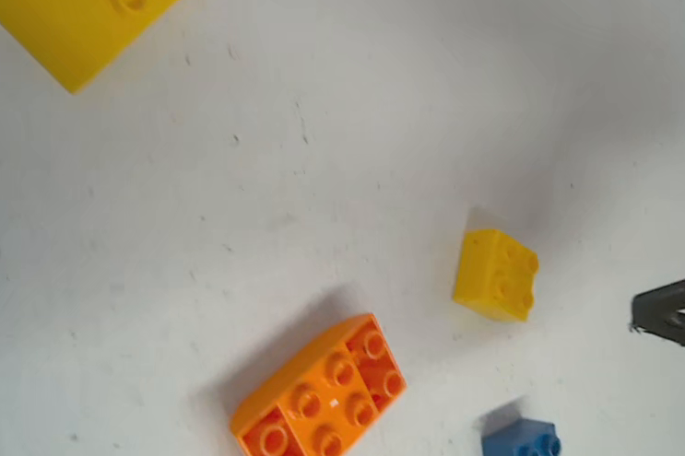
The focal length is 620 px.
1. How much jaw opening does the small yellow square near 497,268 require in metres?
0.035 metres
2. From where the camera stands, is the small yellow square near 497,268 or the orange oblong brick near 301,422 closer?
the orange oblong brick
